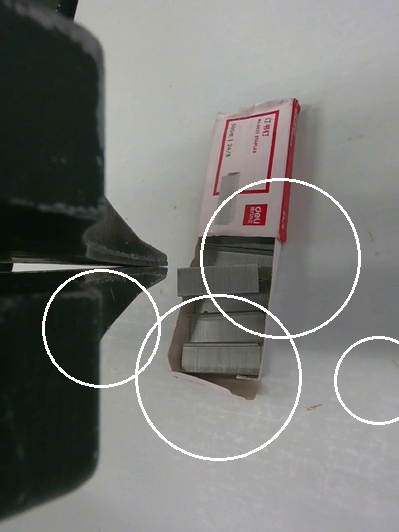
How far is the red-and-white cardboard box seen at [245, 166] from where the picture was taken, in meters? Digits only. 0.14
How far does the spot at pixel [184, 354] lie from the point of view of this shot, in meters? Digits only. 0.14
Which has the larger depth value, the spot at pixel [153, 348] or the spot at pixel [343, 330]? spot at pixel [153, 348]
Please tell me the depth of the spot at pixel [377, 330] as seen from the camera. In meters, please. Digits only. 0.12
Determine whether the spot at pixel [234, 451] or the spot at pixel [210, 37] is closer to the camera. spot at pixel [234, 451]
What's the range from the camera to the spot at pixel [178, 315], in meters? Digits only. 0.14
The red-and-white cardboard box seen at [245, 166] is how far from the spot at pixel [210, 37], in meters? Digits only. 0.10
